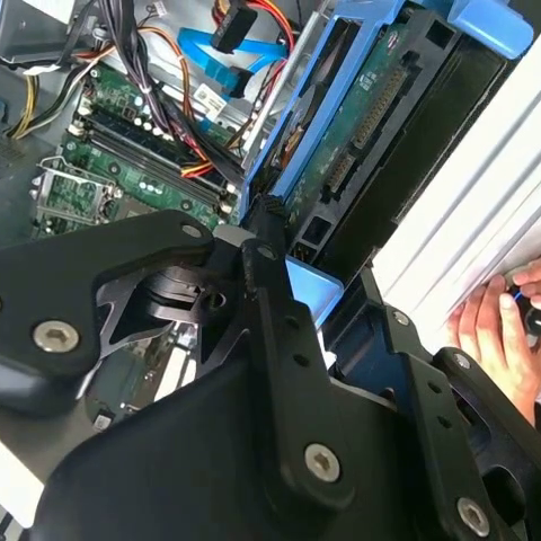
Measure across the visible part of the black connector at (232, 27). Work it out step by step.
True size ~ 1.4 cm
Opposite edges: (222, 21), (246, 35)
Size in the image = sqrt((246 - 222)**2 + (35 - 21)**2) = 28 px
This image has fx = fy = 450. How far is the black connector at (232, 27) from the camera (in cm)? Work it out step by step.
Depth = focal length * true size / size in the image = 450 * 1.4 / 28 = 22.5 cm
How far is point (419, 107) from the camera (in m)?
0.111
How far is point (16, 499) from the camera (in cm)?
6.0
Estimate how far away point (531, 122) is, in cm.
40.9
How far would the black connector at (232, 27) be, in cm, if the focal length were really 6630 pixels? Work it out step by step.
Depth = focal length * true size / size in the image = 6630 * 1.4 / 28 = 331.5 cm
